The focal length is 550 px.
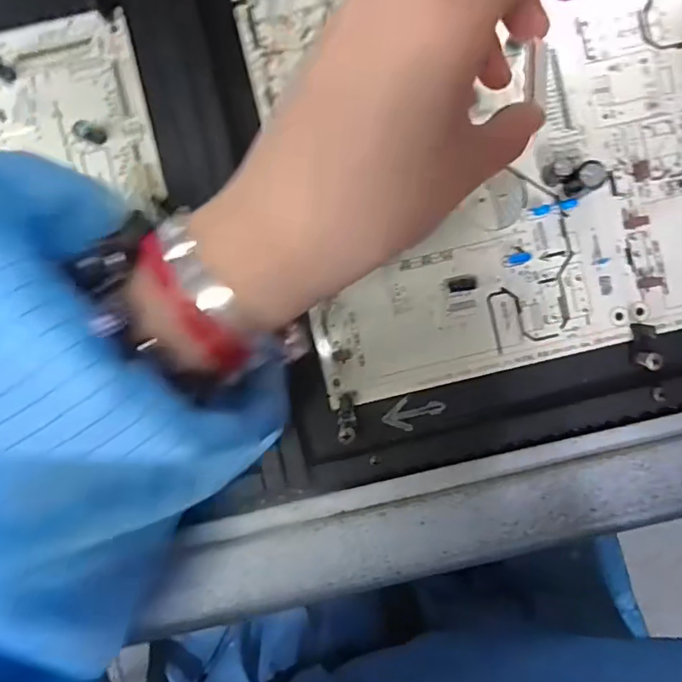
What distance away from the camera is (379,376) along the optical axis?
25.4cm

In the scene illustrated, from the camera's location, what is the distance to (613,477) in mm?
237

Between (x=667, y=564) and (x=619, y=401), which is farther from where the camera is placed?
(x=667, y=564)

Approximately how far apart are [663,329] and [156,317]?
218mm

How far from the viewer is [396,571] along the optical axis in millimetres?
247

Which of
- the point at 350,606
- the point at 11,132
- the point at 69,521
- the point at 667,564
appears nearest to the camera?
the point at 69,521

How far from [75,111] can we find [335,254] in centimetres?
18.0

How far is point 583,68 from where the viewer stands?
0.776 ft

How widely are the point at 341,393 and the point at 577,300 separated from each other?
4.61 inches

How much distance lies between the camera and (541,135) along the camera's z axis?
24.1 centimetres

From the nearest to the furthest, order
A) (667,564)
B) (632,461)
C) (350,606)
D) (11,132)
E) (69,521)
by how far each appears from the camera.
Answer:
(69,521) → (632,461) → (11,132) → (350,606) → (667,564)

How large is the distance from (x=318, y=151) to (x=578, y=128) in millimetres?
159

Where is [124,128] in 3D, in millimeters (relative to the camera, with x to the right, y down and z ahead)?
(-96, -97, 254)

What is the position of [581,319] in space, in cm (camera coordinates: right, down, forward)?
(11.2, -1.0, 24.4)

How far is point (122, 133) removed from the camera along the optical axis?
0.254m

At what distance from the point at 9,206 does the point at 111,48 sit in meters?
0.144

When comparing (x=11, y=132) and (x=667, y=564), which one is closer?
(x=11, y=132)

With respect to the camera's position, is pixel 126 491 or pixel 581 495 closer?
pixel 126 491

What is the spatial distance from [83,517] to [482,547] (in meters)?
0.165

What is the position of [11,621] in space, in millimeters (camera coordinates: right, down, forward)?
(-85, 74, 156)

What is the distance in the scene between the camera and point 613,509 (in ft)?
0.782

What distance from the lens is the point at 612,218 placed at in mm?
240

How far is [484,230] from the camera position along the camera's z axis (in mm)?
244
